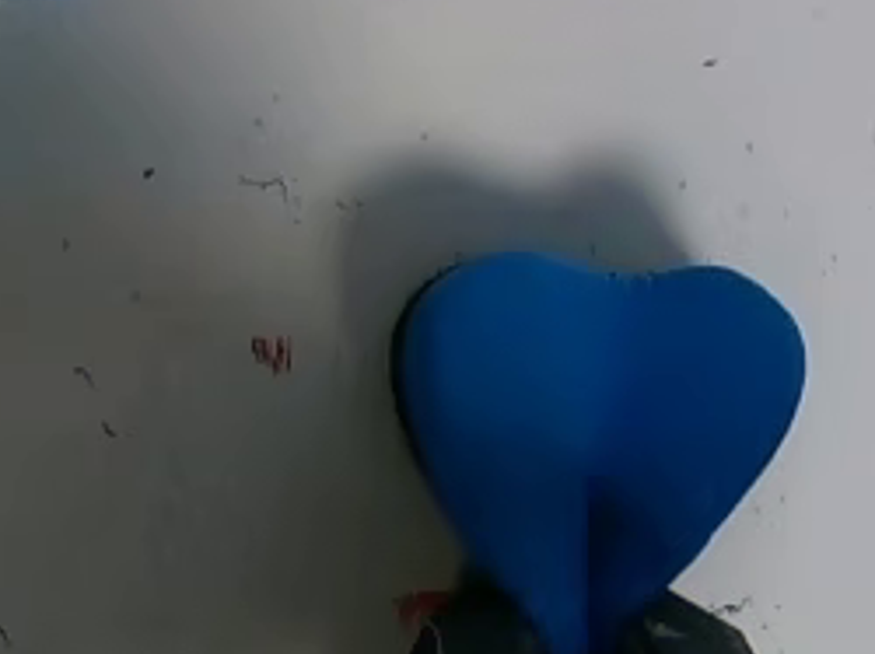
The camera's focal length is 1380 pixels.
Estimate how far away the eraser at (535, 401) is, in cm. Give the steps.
Actual size ~ 3.3 cm
Endpoints: (412, 306), (710, 537)
Size in the image = sqrt((710 - 412)**2 + (537 - 306)**2) = 377 px
Distance = focal length * actual size / size in the image = 1380 * 3.3 / 377 = 12.1 cm
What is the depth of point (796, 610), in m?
0.154
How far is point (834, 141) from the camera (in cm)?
14.2
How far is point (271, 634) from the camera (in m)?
0.134
